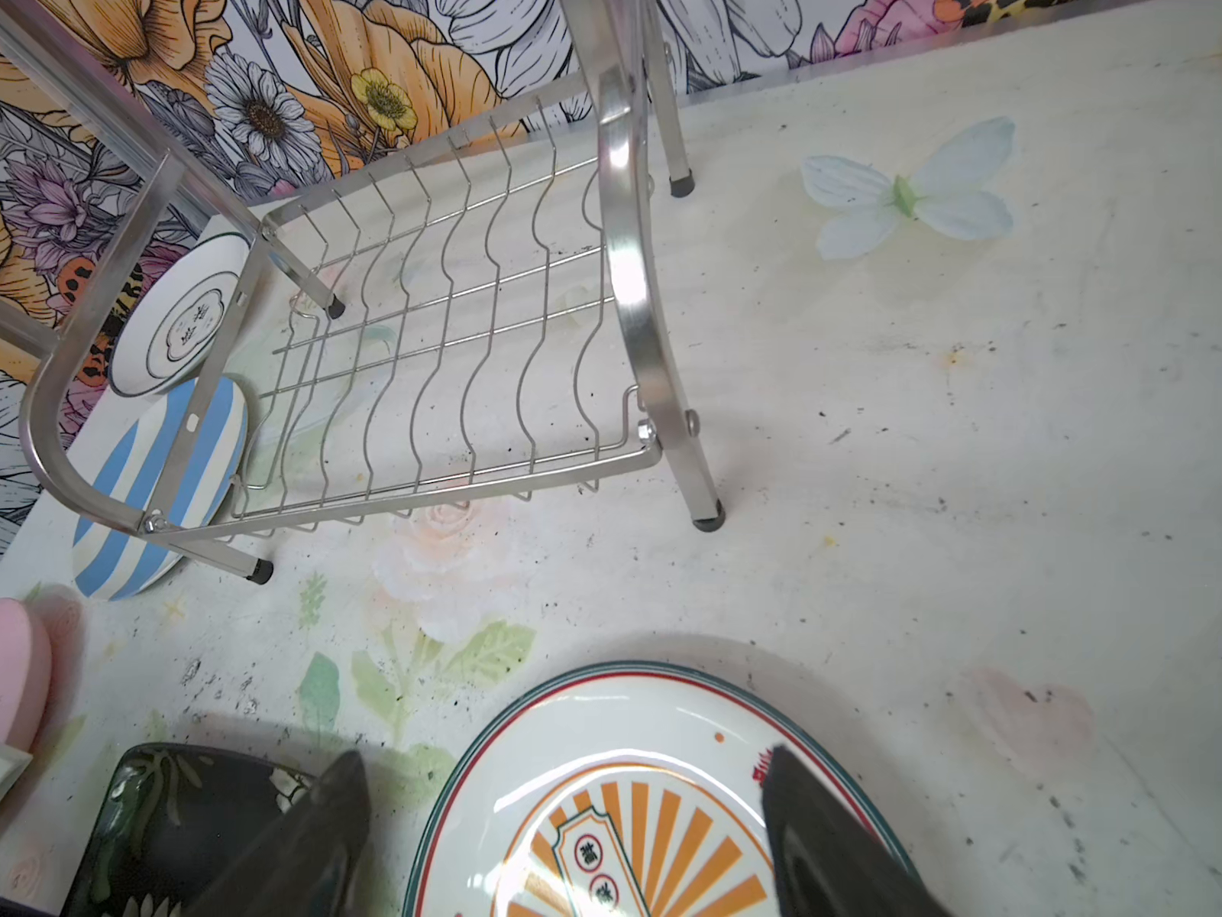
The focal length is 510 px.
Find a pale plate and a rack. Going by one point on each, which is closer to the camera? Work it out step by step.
Pale plate: pixel (173, 322), depth ≈ 56.4 cm
Rack: pixel (463, 367), depth ≈ 36.8 cm
Compare the depths: 36.8 < 56.4
Answer: rack
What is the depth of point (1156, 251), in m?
0.228
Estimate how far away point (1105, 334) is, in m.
0.223
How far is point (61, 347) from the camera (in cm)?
27.1
